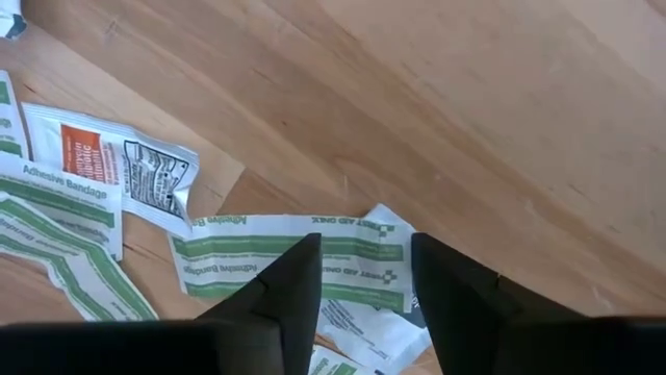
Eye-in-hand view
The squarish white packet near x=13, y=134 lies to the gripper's left.
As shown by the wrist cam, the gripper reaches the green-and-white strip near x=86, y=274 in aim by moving down.
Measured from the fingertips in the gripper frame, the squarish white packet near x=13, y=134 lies 11.8 cm left, 3.4 cm up and 1.3 cm forward.
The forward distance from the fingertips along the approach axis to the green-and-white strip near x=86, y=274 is 1.5 cm.
